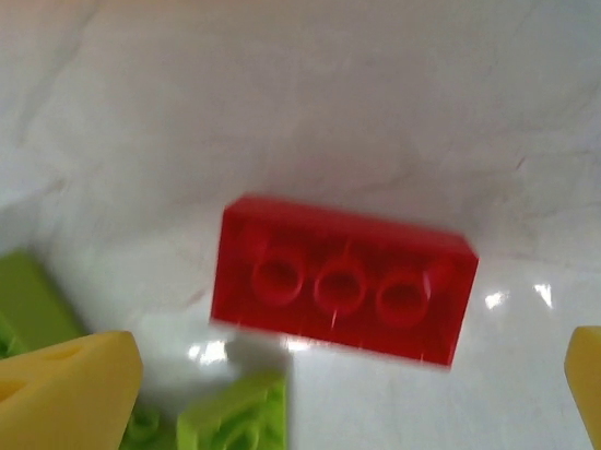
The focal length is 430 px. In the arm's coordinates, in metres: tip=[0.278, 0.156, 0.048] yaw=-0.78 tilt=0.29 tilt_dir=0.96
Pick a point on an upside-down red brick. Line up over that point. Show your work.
Upside-down red brick: at (344, 280)
Going straight down, the gripper lands at: (354, 313)
Error right in the image ≈ -0.002 m
Error up in the image ≈ 0.009 m
Image right, in the arm's axes = (cos(yaw), sin(yaw)) = (cos(-0.78), sin(-0.78)) = (0.711, -0.703)
Image up, in the arm's axes = (-sin(yaw), cos(yaw)) = (0.703, 0.711)
Move = error right × image right + error up × image up = -0.002 × (0.711, -0.703) + 0.009 × (0.703, 0.711) = (0.005, 0.008) m
Goal = tip + move = (0.278, 0.156) + (0.005, 0.008) = (0.283, 0.164) m
Length of the move = √(0.005² + 0.008²) = 0.009 m
Lined up to begin with (within 0.02 m)? 0.009 < 0.02, so yes
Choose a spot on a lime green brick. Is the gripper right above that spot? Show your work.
Lime green brick: at (224, 418)
Going straight down, the gripper lands at: (354, 313)
Error right in the image ≈ -0.036 m
Error up in the image ≈ -0.031 m
Image right, in the arm's axes = (cos(yaw), sin(yaw)) = (cos(-0.78), sin(-0.78)) = (0.711, -0.703)
Image up, in the arm's axes = (-sin(yaw), cos(yaw)) = (0.703, 0.711)
Move = error right × image right + error up × image up = -0.036 × (0.711, -0.703) + (-0.031) × (0.703, 0.711) = (-0.047, 0.003) m
Goal = tip + move = (0.278, 0.156) + (-0.047, 0.003) = (0.231, 0.159) m
Length of the move = √((-0.047)² + 0.003²) = 0.047 m
Lined up (within 0.02 m)? 0.047 ≥ 0.02, so no
